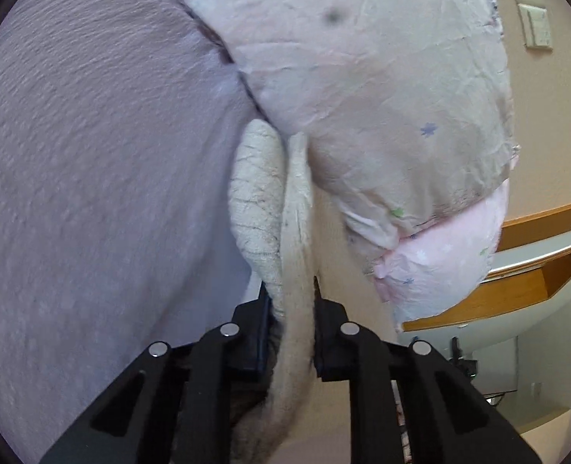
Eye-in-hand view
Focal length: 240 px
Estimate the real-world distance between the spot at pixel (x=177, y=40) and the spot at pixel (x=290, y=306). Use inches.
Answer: 7.4
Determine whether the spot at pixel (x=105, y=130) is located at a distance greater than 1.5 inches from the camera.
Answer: yes
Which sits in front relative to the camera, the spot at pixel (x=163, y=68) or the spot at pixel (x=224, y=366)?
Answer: spot at pixel (x=224, y=366)
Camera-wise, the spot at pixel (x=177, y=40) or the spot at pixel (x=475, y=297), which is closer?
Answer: spot at pixel (x=177, y=40)
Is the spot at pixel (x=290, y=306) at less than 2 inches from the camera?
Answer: no
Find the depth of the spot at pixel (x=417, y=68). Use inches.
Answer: 5.0
